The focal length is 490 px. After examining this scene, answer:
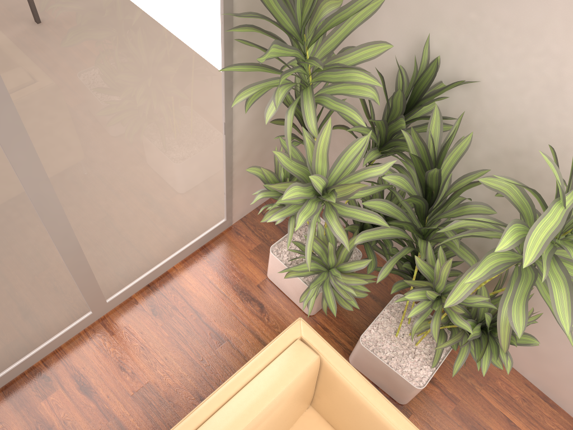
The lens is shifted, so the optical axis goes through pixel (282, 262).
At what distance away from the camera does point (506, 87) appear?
205cm

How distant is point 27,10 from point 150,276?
1778 millimetres

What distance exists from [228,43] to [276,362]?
1.41 m

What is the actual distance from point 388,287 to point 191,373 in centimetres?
138

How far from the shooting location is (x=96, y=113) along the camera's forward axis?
1936 millimetres

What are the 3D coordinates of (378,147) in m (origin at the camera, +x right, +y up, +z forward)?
(0.46, 0.56, 2.38)

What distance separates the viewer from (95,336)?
9.56ft

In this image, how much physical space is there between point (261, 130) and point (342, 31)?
1184mm

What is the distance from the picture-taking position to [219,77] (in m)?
2.31

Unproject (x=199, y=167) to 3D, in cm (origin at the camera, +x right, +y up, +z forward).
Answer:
(-45, 52, 268)

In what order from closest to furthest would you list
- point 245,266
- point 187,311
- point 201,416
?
point 201,416
point 187,311
point 245,266

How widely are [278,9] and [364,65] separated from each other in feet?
3.33

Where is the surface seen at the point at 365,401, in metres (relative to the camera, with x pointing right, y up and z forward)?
(0.34, -0.58, 2.05)

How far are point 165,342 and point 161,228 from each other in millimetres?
684

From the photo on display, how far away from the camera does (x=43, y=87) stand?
5.57 feet

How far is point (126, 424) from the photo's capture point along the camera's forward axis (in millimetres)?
2670

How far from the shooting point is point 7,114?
1.66 metres

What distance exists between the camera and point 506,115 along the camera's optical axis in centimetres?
212

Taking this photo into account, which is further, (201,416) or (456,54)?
(456,54)

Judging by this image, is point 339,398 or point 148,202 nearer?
point 339,398

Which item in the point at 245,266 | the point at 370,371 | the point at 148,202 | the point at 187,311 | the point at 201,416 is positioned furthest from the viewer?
the point at 245,266

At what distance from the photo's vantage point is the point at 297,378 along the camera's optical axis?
6.67 ft
